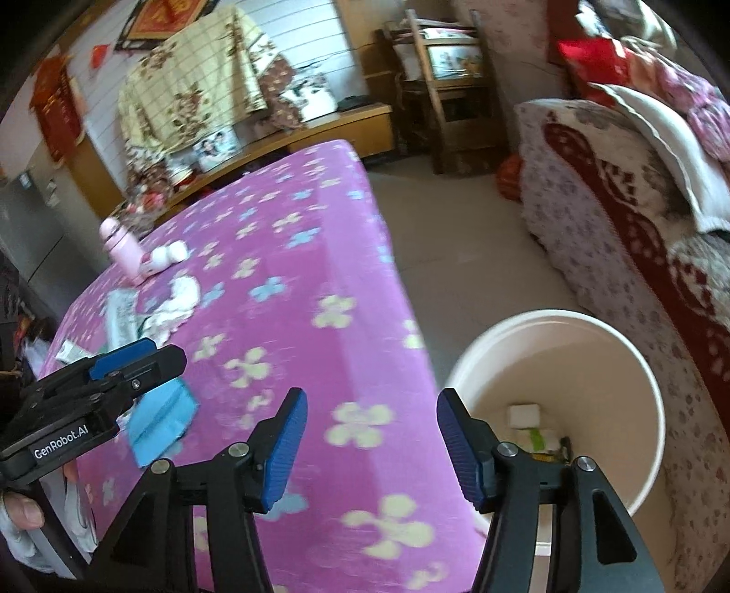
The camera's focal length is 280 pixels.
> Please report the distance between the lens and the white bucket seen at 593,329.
254 mm
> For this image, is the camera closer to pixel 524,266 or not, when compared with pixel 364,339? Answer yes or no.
no
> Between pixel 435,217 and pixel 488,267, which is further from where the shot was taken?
pixel 435,217
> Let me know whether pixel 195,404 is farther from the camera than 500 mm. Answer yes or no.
no
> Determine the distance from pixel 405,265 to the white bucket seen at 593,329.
729 mm
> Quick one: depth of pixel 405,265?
940 mm
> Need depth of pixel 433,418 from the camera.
173 mm
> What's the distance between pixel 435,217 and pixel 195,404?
1078 mm
